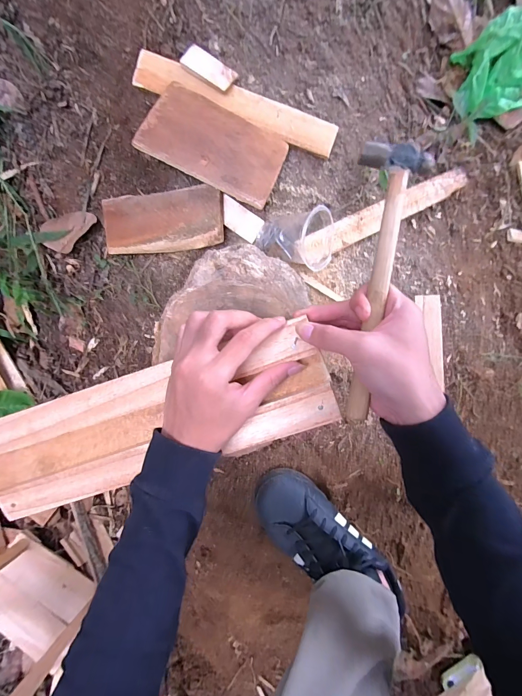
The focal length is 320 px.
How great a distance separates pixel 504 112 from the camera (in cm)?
56.2

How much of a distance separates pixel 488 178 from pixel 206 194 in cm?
54.1

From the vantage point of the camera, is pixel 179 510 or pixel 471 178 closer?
pixel 179 510

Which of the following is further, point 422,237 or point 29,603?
point 29,603

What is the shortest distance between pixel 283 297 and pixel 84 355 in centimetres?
44.0

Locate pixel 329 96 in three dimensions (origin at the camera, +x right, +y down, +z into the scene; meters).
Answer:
(0.100, -0.367, 0.461)

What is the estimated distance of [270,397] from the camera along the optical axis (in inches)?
12.45

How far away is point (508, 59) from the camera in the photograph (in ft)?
1.791

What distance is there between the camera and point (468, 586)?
9.81 inches

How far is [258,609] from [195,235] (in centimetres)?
59.3

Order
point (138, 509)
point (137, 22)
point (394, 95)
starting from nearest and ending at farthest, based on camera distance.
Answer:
point (138, 509), point (137, 22), point (394, 95)

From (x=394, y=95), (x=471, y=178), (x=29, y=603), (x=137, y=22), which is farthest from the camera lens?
(x=29, y=603)

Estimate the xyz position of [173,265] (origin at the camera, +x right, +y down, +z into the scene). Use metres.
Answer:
(-0.133, -0.125, 0.482)

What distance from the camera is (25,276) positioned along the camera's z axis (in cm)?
58.0

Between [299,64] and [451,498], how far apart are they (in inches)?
22.27

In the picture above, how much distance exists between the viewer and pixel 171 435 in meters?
0.277

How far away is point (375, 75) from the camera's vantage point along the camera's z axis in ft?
1.595

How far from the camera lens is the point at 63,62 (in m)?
0.455

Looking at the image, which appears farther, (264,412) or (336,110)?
(336,110)

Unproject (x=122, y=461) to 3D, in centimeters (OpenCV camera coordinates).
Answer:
(-14.8, 12.2, 33.8)

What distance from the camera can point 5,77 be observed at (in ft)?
1.534

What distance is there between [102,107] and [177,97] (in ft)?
0.403

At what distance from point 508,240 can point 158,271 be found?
61.7cm
